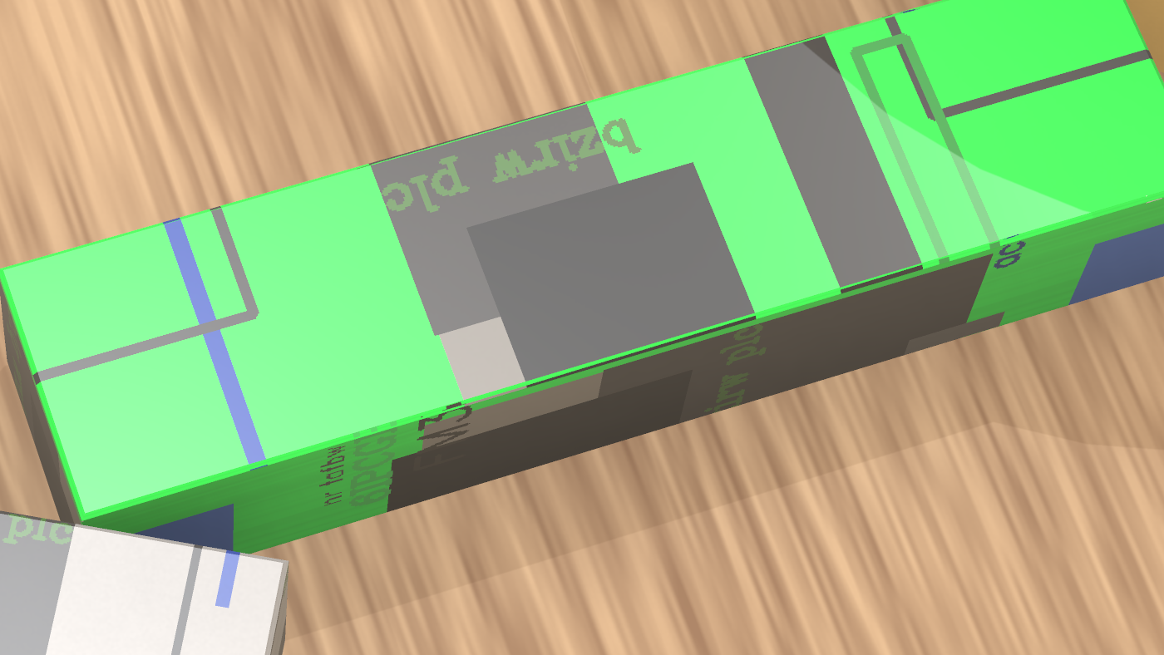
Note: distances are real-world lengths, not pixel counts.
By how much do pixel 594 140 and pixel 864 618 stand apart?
0.303 ft

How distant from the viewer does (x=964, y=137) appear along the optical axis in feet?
2.31

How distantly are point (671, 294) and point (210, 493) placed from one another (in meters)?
0.08

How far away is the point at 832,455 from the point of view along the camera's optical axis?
28.34 inches

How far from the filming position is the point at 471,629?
701mm

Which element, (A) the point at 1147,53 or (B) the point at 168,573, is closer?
(B) the point at 168,573

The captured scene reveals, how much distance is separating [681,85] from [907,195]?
4.2 cm

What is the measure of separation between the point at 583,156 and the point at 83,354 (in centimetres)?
8.9

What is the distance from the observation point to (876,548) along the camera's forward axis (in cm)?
71.3

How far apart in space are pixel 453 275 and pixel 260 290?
0.03 metres

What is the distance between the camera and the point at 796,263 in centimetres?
69.2

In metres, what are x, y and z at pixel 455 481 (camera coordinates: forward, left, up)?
(0.706, 0.021, -0.026)

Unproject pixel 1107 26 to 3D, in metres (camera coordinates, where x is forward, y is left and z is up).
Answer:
(0.715, -0.089, 0.051)

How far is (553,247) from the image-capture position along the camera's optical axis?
0.69m

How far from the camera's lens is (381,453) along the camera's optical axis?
2.241 feet

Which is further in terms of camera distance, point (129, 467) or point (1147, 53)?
point (1147, 53)

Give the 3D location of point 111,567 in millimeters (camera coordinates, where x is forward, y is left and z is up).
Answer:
(661, 74, -38)

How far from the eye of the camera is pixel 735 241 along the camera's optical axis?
693mm

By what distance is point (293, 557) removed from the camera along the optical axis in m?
0.70

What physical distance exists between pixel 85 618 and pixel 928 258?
15.1 centimetres

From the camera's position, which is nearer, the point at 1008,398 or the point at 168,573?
the point at 168,573
